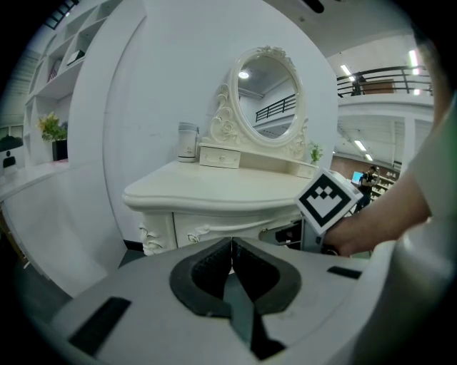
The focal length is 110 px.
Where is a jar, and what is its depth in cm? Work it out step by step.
Position in the image: (188, 142)
Endpoints: (178, 141), (198, 142)
Span in the image = √((198 − 178)² + (142 − 141)²) = 20 px
True span ≈ 8.8 cm
Distance = focal length × true span / span in the image = 110 × 8.8 / 20 = 48.4 cm
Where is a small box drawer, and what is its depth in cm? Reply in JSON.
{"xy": [220, 155], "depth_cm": 43.2}
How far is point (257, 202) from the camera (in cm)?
18.2
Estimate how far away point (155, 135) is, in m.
0.467
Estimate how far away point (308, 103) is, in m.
0.578
